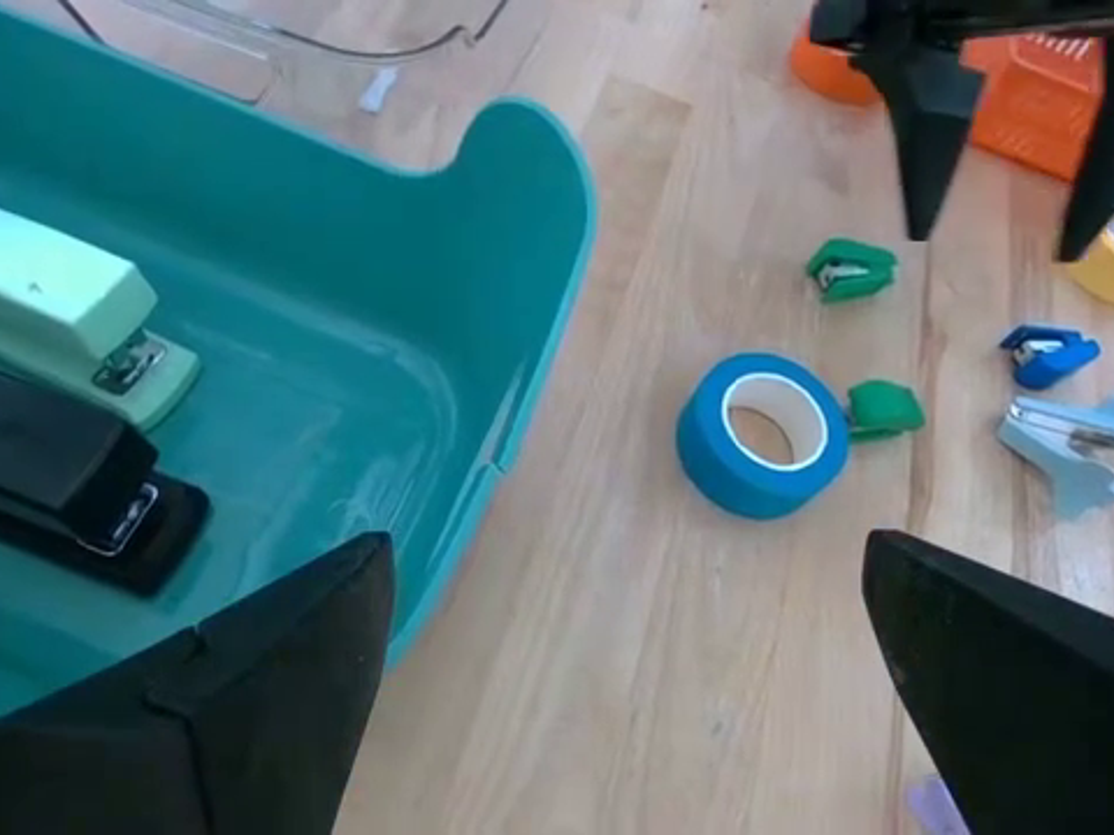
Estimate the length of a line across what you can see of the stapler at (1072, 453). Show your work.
Real span ≈ 4.8 cm
Edge pixels: (1072, 407), (1072, 518)
Span in the image = 518 - 407 = 111 px
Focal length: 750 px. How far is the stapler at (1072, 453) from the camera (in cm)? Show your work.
Distance = focal length * real span / span in the image = 750 * 4.8 / 111 = 32.4 cm
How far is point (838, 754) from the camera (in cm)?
24.9
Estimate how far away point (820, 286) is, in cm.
35.3
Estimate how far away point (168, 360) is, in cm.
25.6
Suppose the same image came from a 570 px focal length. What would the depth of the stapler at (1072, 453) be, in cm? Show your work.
Distance = focal length * real span / span in the image = 570 * 4.8 / 111 = 24.6 cm
